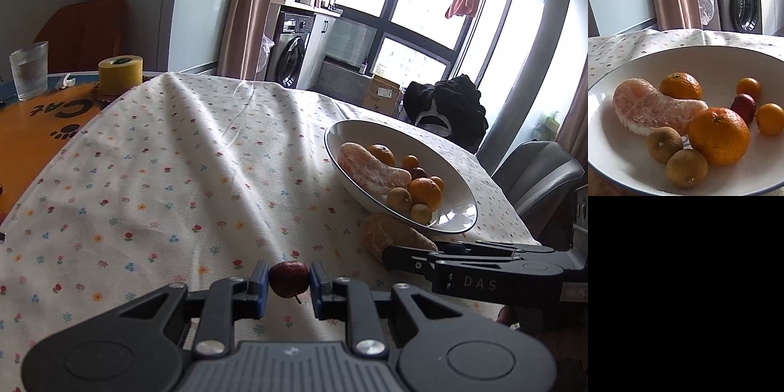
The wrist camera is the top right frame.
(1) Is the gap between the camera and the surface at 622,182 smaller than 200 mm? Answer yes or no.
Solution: yes
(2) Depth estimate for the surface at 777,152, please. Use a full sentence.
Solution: The distance between the lens and the surface at 777,152 is 192 mm.
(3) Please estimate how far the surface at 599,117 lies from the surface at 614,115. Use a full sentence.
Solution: A string stretched from the surface at 599,117 to the surface at 614,115 would measure 18 mm.
